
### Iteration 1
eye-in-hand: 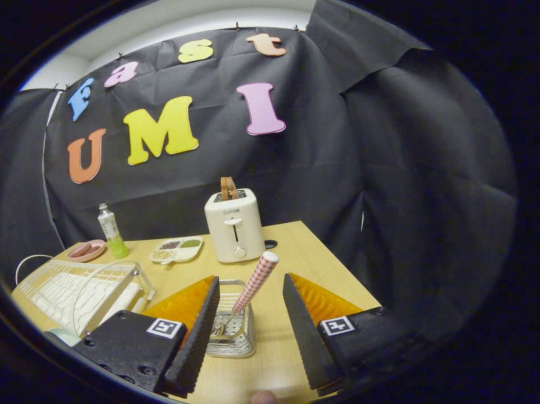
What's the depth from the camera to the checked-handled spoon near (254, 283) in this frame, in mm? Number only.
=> 131

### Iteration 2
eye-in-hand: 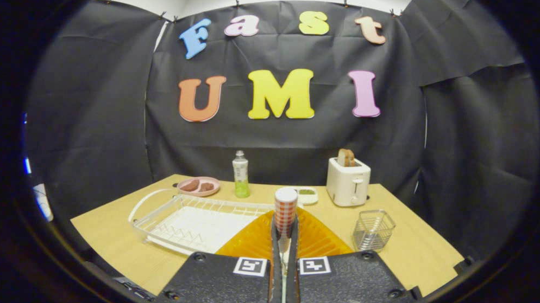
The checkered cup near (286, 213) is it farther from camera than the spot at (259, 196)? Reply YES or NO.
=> NO
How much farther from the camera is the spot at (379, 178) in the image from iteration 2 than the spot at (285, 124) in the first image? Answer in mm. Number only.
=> 157
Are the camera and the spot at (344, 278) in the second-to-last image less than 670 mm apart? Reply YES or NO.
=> YES
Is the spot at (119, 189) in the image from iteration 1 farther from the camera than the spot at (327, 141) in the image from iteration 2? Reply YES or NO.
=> NO
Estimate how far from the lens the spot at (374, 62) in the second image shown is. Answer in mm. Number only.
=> 771
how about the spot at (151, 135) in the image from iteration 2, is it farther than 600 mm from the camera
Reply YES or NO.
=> YES
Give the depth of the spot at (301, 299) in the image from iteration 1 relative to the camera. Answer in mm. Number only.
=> 99
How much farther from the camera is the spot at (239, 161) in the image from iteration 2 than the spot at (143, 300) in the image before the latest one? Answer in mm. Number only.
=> 432
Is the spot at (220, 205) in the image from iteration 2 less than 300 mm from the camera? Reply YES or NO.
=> NO
